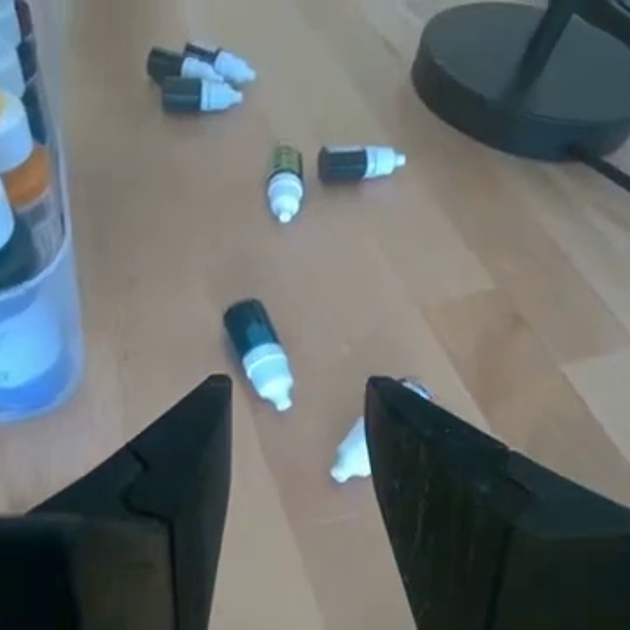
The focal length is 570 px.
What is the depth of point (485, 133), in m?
0.348
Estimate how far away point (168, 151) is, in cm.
32.5
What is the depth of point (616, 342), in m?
0.265
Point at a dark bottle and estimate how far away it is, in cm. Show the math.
Location: (252, 347)
Edge pixels: (238, 304), (285, 409)
Size in pixels = √((285 − 238)² + (409 − 304)²) = 115 px
Real size ≈ 4.9 cm
Depth = focal length × real size / size in pixels = 570 × 4.9 / 115 = 24.3 cm
